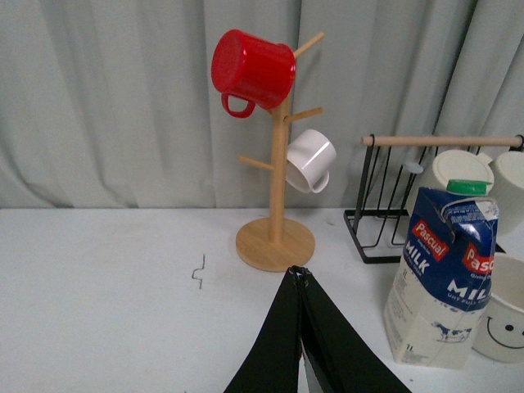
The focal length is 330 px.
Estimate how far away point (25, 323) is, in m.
0.396
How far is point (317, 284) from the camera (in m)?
0.090
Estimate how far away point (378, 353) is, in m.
0.365
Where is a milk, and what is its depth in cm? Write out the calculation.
Location: (445, 277)
Edge pixels: (398, 266), (491, 293)
Apparent size = √((491 - 398)² + (293 - 266)²) = 97 px
True size ≈ 9.1 cm
Distance from the camera = focal length · true size / apparent size = 330 · 9.1 / 97 = 31.0 cm
